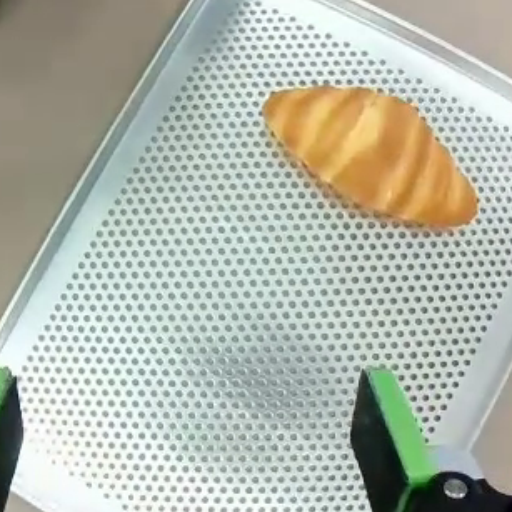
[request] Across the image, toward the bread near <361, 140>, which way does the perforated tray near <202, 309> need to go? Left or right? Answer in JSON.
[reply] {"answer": "right"}
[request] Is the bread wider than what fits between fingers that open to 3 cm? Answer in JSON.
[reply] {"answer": true}
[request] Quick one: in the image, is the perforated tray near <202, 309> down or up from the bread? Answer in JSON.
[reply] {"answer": "down"}
